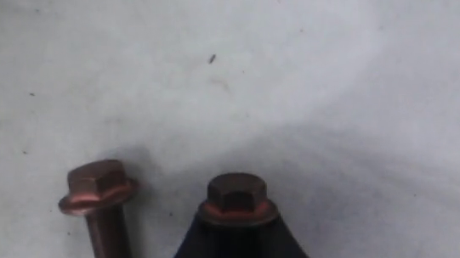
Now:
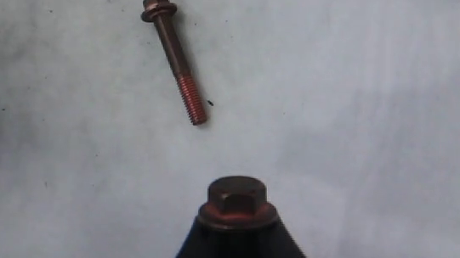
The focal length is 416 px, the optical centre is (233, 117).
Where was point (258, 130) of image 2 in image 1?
out of view
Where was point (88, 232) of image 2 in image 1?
out of view
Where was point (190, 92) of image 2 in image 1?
out of view
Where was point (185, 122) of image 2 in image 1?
out of view
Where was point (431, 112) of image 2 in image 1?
out of view
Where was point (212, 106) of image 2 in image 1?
out of view
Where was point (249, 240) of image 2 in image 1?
on the gripper
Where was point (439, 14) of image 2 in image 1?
out of view
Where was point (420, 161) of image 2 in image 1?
out of view
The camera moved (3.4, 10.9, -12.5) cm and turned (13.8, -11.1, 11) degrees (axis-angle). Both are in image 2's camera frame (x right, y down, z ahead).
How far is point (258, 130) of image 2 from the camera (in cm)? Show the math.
In image 1: out of view, so can't triangulate
Depth ≈ 21.7 cm
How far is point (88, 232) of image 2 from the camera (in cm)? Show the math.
In image 1: out of view, so can't triangulate
Depth ≈ 22.6 cm
